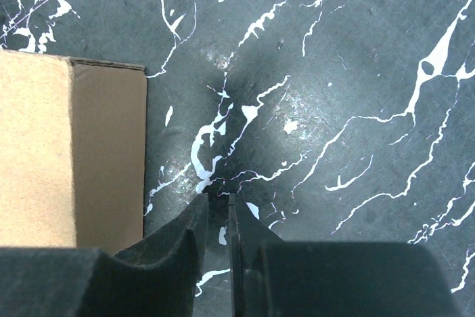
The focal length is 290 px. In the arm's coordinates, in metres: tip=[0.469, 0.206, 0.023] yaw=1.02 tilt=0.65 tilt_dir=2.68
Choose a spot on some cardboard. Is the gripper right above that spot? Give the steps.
Cardboard: pixel (44, 112)
Where the gripper would land: (217, 197)
Error right in the image ≈ -0.042 m
Error up in the image ≈ 0.047 m
Image right, in the arm's axes = (cos(yaw), sin(yaw)) = (cos(1.02), sin(1.02)) = (0.523, 0.852)
Image up, in the arm's axes = (-sin(yaw), cos(yaw)) = (-0.852, 0.523)
Move = error right × image right + error up × image up = -0.042 × (0.523, 0.852) + 0.047 × (-0.852, 0.523) = (-0.062, -0.011) m
Target = tip + move = (0.469, 0.206) + (-0.062, -0.011) = (0.407, 0.195) m
Length of the move = √((-0.062)² + (-0.011)²) = 0.063 m
Lined up (within 0.02 m)? 0.063 ≥ 0.02, so no
